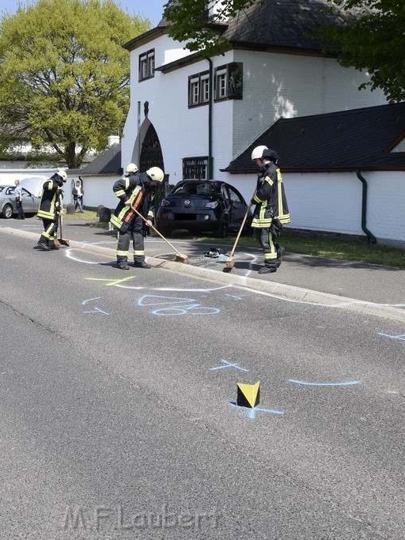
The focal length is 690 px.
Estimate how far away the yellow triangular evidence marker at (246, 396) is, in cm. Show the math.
Edges: (247, 384), (248, 407)
True size parallel to the image plane ≈ 16.9 cm
Apparent size = sqrt((248 - 247)^2 + (407 - 384)^2) = 23 px
Distance = focal length * true size / apparent size = 690 * 16.9 / 23 = 507.0 cm
